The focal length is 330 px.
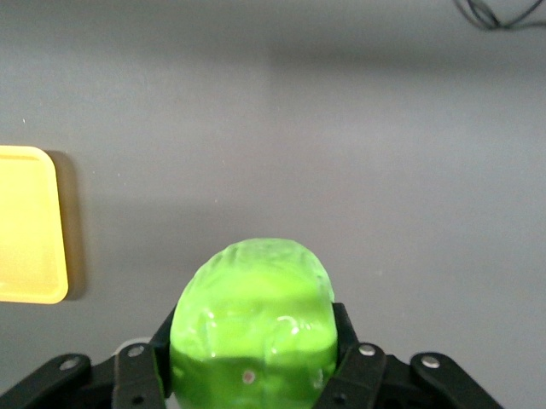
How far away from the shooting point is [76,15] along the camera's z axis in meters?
0.49

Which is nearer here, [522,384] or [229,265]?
[229,265]

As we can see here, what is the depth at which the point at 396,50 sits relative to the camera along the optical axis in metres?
0.47

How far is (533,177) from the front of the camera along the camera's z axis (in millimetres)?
494

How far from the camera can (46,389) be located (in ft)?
0.31

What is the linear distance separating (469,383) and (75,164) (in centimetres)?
59.6

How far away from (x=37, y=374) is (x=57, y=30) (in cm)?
56.3

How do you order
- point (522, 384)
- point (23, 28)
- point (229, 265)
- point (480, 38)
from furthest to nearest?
point (522, 384), point (23, 28), point (480, 38), point (229, 265)

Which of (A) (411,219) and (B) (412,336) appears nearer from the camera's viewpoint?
(A) (411,219)

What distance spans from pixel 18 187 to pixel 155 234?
0.24m

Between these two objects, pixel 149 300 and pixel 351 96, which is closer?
pixel 351 96

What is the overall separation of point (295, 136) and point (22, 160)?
0.45 metres

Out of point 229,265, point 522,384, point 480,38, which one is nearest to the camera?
point 229,265

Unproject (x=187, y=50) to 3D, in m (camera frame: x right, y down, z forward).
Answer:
(-0.130, -0.230, 0.486)

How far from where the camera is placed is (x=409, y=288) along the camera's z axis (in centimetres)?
54.4

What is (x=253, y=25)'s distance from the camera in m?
0.47

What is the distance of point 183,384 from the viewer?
0.357ft

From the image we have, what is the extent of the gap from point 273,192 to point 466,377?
0.44 m

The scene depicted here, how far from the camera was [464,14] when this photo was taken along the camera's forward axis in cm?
45.3

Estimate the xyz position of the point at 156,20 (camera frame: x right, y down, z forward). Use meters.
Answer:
(-0.174, -0.271, 0.480)

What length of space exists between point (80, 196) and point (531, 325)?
782mm

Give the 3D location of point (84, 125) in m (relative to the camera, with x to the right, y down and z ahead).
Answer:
(-0.304, -0.128, 0.520)

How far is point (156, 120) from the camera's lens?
0.51m
